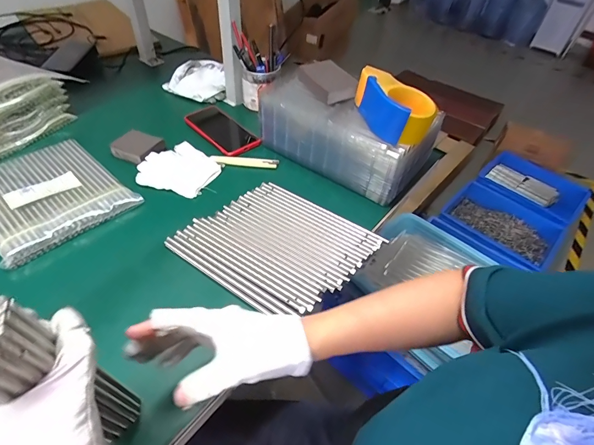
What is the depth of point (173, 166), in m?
0.607
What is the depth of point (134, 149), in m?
0.622
